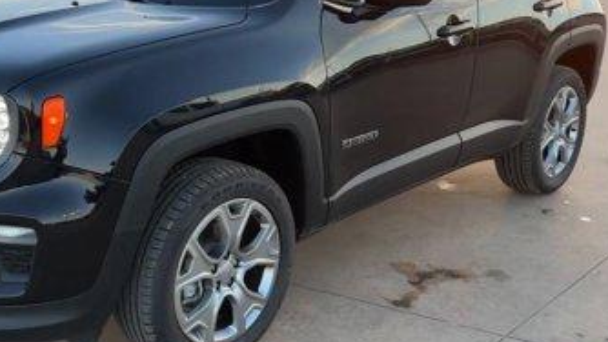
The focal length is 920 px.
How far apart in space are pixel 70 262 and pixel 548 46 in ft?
10.3

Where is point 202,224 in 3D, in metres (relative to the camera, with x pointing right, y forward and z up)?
(-0.34, 3.11, -0.18)

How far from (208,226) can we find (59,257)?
26.0 inches

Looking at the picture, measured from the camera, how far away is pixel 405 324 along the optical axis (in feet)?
12.6

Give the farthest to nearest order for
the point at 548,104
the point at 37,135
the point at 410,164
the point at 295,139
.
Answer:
the point at 548,104, the point at 410,164, the point at 295,139, the point at 37,135

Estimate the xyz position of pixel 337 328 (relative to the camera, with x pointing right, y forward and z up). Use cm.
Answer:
(13, 378, -64)

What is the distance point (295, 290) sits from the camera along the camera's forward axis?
413 centimetres

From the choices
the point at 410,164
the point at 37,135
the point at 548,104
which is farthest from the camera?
the point at 548,104

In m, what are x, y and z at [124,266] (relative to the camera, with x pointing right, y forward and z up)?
(-0.58, 2.93, -0.31)

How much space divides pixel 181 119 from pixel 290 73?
1.87ft

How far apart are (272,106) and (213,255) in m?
0.57

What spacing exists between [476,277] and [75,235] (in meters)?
2.22

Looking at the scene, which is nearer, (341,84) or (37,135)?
(37,135)

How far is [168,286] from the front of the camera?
9.99 feet

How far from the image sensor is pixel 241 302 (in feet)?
11.2

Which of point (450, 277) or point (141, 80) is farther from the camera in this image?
point (450, 277)

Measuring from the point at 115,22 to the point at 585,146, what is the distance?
4.57m

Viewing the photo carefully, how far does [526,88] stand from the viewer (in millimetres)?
4929

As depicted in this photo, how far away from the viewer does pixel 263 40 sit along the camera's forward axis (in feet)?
10.8

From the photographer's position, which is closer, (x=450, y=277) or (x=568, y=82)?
(x=450, y=277)

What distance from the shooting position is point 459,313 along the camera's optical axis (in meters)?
3.97

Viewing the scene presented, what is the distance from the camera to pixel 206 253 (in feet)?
10.7

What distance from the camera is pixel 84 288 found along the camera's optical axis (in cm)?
285
